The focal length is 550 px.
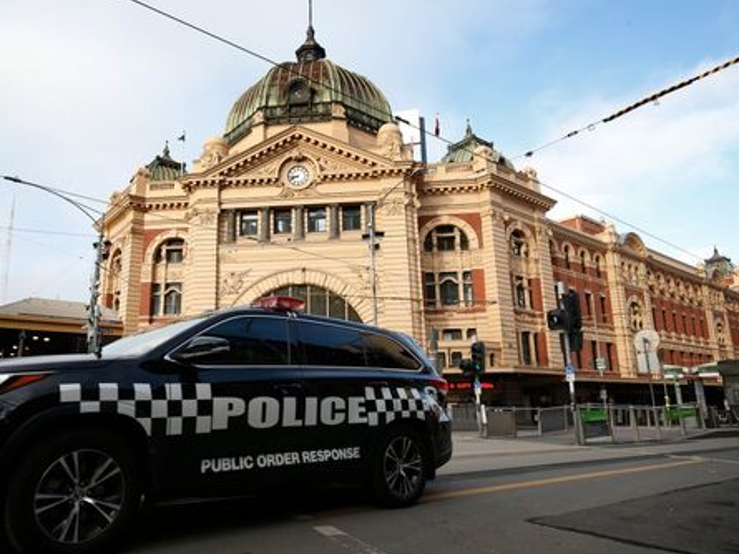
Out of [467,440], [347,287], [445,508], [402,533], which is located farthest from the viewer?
[347,287]

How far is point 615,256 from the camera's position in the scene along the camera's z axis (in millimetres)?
46393

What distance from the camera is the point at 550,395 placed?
36199mm

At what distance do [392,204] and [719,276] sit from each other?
49392mm

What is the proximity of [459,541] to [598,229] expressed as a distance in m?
48.4

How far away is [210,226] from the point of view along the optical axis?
32506mm

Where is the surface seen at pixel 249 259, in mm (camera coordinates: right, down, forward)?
(-7120, -1050, 31984)

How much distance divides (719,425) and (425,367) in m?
24.4

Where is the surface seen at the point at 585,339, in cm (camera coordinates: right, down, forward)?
(1539, 445, 4088)

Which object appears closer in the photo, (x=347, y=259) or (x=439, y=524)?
(x=439, y=524)

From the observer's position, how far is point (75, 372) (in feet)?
12.3

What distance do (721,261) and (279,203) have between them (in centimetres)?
5951

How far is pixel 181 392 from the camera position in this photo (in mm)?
4146

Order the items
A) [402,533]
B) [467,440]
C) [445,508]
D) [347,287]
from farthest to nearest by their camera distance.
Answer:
[347,287], [467,440], [445,508], [402,533]

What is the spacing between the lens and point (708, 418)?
24627 mm

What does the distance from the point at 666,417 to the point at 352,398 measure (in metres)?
22.3

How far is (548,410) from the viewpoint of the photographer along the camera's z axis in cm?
2183

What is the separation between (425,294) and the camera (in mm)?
34187

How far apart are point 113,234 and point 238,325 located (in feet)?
126

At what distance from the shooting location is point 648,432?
2174 centimetres

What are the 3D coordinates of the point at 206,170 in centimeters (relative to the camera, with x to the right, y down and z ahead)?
(-1020, -671, 3346)

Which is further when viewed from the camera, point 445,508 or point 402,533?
point 445,508

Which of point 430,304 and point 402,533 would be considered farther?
point 430,304
